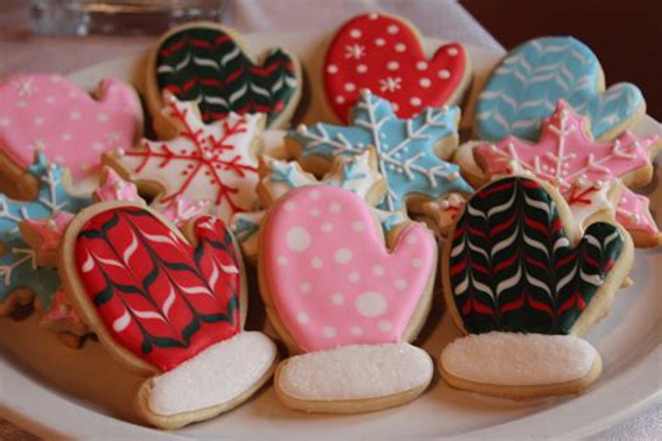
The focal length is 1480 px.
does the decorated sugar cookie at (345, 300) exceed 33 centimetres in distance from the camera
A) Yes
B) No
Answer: A
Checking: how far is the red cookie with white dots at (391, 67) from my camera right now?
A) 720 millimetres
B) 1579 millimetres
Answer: A
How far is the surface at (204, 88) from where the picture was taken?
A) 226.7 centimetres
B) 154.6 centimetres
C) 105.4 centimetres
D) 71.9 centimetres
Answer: D
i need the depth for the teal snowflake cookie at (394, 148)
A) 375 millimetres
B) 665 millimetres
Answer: B
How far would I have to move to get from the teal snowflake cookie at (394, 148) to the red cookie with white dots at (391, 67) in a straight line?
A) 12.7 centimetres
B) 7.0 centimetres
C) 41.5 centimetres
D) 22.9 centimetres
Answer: B
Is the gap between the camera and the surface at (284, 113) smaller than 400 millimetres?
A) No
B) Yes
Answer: A
